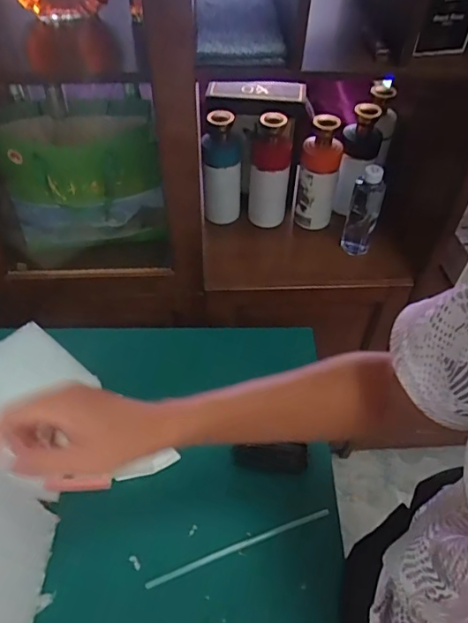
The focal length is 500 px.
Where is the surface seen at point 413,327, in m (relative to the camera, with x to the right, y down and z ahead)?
(0.134, 0.012, 0.370)

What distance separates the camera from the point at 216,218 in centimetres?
106.4

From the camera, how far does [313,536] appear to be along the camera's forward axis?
0.696m

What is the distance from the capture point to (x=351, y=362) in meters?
0.462

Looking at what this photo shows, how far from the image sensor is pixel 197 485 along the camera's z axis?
2.407 feet

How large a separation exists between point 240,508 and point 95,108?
0.704 m

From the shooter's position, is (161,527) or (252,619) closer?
(252,619)

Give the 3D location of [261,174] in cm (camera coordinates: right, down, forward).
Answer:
(5.3, -26.3, 94.9)

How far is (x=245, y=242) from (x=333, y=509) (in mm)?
544

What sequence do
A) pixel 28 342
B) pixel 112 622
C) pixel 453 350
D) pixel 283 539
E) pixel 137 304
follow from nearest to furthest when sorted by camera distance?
pixel 453 350
pixel 112 622
pixel 283 539
pixel 28 342
pixel 137 304

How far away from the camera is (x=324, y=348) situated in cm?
106.1

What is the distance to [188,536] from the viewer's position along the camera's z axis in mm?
702

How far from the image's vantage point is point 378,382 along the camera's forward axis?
0.445 m

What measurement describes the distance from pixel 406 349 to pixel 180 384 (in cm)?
60.0

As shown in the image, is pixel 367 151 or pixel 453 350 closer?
pixel 453 350

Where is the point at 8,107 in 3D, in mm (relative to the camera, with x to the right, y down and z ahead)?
(-417, -378, 915)

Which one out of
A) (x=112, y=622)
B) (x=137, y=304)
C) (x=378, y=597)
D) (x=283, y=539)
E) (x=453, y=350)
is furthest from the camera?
(x=137, y=304)

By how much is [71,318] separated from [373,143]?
69.8 centimetres

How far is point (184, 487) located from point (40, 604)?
0.233 meters

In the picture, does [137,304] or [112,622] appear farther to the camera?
[137,304]

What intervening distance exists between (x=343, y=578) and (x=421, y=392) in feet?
1.361

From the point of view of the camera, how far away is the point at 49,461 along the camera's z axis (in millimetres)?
375

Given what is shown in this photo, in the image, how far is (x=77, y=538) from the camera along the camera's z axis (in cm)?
68.6
